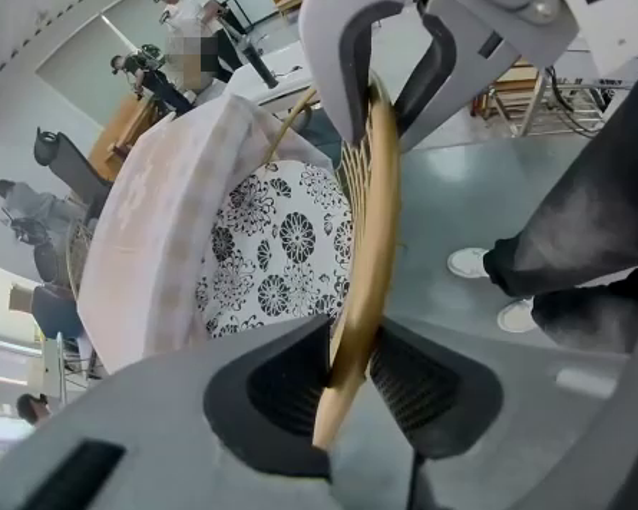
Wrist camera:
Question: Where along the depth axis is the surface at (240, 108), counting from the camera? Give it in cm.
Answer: around 37.9 centimetres

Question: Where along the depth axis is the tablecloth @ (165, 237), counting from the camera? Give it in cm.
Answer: around 31.6 centimetres

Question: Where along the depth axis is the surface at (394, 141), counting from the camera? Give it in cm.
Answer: around 9.0 centimetres

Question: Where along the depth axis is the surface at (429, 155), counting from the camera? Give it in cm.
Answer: around 83.5 centimetres

